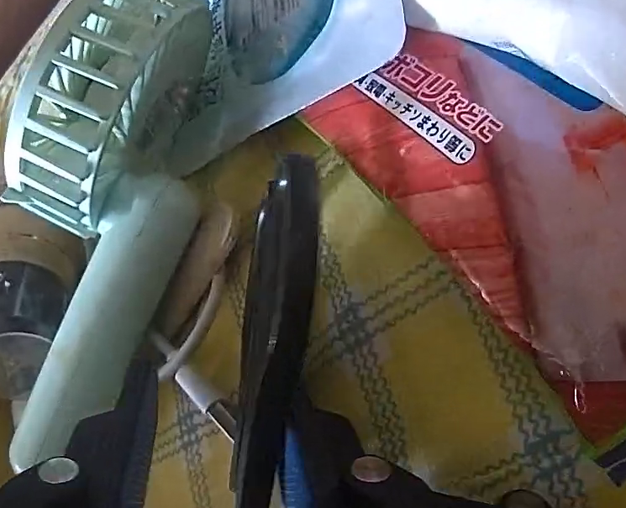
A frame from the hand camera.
Is point (x=192, y=451) located more distant from the camera compared to point (x=576, y=486)? Return a boolean.
True
From this vantage point, how far off is point (x=360, y=252)?
13.3 cm
depth of point (x=362, y=312) relative to point (x=518, y=98), how much more
2.3 cm
Quick check: how far is point (x=518, y=98) from point (x=192, y=451)?
12.9 cm
From where this photo was taken, how far away is point (x=586, y=463)?
8.4 cm
Estimate how far point (x=360, y=252) lies from point (x=576, y=486) in the physical scene.
7.8 cm
distance from camera to point (x=402, y=203)?
12.0 cm
Please determine how far apart point (x=586, y=463) and point (x=362, y=312) are.
6.5 cm
